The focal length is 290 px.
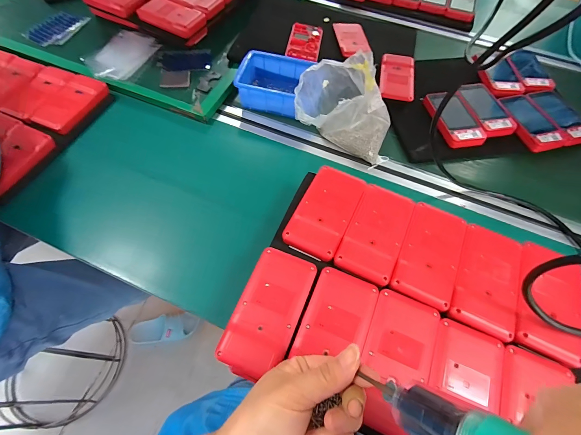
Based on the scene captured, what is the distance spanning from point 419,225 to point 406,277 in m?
0.070

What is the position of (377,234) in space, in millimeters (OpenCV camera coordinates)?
(98, 20, 332)

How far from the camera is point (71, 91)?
0.499 m

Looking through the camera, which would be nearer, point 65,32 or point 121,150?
point 121,150

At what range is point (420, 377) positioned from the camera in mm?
266

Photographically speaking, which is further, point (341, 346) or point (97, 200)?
point (97, 200)

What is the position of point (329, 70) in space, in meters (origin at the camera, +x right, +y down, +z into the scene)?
(0.061, -0.228, 0.454)

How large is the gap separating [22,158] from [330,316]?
1.627ft

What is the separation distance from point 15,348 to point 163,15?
0.641m

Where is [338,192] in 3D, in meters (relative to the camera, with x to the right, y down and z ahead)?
(0.059, -0.030, 0.359)

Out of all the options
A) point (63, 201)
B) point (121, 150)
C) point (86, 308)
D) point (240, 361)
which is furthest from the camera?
point (86, 308)

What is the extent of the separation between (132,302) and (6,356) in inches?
7.72

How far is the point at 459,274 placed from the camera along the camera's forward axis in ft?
1.031

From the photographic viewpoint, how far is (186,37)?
54.2cm

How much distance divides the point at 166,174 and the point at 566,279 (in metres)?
0.598

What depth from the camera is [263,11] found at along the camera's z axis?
645 millimetres

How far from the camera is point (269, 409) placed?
0.626 feet

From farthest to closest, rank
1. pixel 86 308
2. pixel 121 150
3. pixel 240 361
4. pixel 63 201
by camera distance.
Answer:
pixel 86 308 → pixel 121 150 → pixel 63 201 → pixel 240 361

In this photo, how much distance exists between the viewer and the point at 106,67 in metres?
0.531

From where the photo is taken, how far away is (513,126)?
50.5 cm

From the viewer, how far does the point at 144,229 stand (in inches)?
20.93

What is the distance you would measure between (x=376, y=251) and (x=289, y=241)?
9.6 centimetres

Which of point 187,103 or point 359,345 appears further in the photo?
point 187,103
